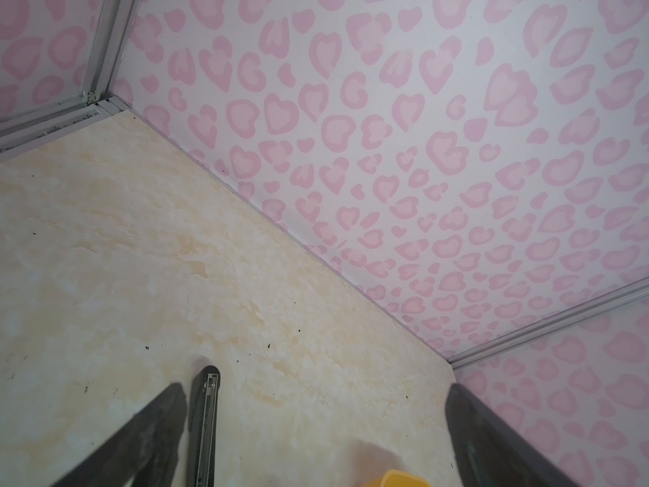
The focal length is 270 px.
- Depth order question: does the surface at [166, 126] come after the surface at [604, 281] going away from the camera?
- no
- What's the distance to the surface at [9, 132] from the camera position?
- 378 mm
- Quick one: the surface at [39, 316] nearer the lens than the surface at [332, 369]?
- yes
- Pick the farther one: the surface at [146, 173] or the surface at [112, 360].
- the surface at [146, 173]
